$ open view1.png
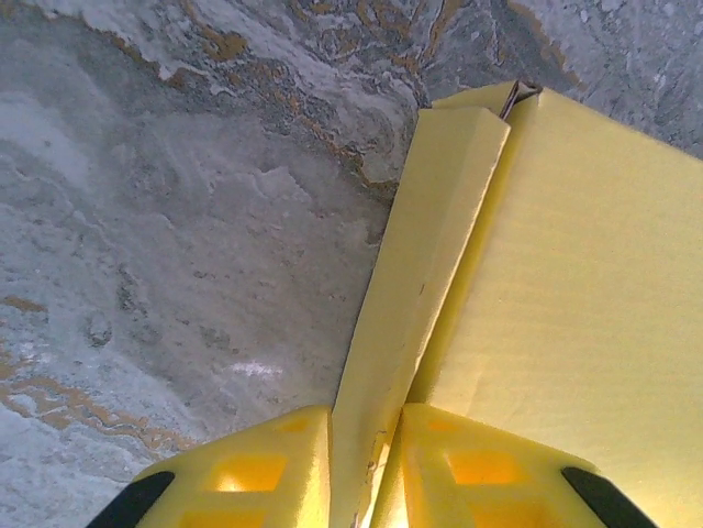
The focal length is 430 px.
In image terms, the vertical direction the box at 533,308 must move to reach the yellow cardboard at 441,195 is up.
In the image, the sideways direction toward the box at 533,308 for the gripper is right.
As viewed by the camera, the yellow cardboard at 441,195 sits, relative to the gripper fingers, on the right.
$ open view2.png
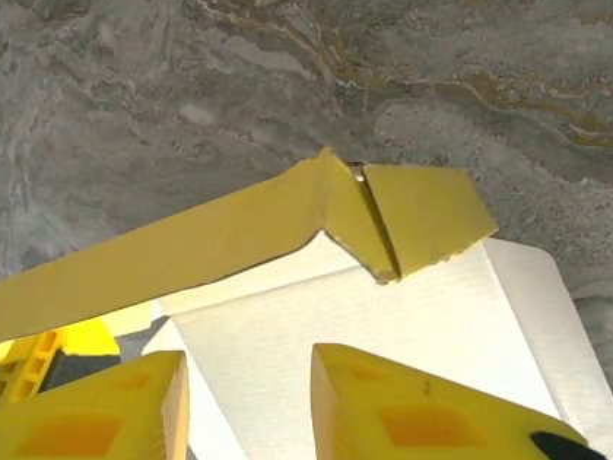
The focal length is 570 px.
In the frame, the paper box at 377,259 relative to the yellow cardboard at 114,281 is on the right.
